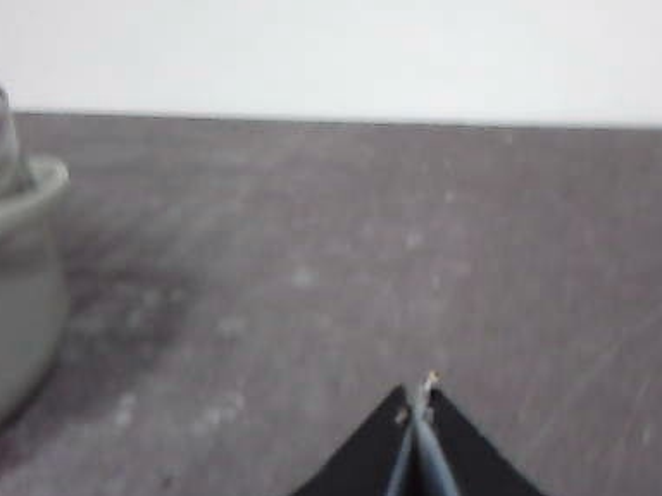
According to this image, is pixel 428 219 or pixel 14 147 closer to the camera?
pixel 14 147

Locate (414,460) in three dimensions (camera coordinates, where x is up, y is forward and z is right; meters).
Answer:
(-0.031, 0.114, 0.012)

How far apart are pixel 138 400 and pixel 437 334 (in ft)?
0.517

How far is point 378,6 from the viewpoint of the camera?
743 mm

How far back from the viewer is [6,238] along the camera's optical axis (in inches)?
13.49

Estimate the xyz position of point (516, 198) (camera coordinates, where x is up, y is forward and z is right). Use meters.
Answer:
(0.038, 0.584, 0.142)

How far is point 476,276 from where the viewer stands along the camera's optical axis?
481 millimetres

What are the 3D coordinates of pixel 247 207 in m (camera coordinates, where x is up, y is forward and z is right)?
(0.031, 0.607, -0.064)

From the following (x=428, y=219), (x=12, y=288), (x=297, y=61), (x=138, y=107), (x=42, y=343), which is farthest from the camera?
(x=138, y=107)

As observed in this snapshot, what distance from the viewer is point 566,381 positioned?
1.237 ft

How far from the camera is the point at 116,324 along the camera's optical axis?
1.521ft

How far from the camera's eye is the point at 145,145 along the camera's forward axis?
0.751m

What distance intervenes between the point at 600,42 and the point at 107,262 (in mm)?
474

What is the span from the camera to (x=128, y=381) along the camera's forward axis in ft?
1.352

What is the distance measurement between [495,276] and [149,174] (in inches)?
13.26

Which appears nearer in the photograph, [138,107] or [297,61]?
[297,61]

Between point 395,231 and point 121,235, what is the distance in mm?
196

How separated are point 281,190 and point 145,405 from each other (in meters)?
0.274

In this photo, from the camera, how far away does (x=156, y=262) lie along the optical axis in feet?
1.747

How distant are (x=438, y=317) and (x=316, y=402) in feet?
0.323

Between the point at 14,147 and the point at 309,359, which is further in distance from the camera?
the point at 309,359

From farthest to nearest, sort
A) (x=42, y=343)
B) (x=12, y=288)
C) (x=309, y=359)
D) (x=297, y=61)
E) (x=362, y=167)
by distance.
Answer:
1. (x=297, y=61)
2. (x=362, y=167)
3. (x=309, y=359)
4. (x=42, y=343)
5. (x=12, y=288)

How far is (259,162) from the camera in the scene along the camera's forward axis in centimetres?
69.2
